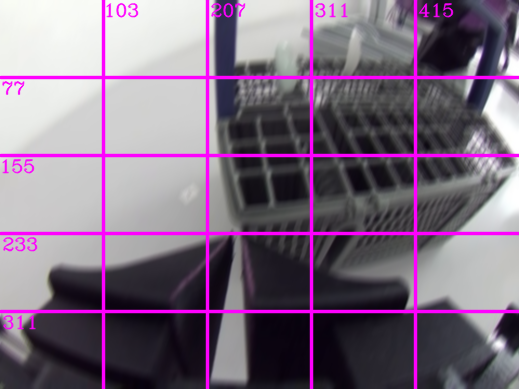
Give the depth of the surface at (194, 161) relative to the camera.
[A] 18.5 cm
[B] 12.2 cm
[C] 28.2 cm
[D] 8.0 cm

[C] 28.2 cm

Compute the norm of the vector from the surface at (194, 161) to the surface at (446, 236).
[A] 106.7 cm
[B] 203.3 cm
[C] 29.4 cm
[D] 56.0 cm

[C] 29.4 cm

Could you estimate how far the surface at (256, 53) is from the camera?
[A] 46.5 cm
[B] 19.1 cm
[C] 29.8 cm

[A] 46.5 cm

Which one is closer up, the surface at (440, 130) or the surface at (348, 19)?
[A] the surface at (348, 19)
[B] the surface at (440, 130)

[B] the surface at (440, 130)

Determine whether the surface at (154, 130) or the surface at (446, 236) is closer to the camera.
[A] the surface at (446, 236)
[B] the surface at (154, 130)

[A] the surface at (446, 236)

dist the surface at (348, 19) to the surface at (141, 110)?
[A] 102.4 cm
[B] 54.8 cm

[B] 54.8 cm

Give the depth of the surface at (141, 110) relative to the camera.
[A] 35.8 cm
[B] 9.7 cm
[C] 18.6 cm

[A] 35.8 cm

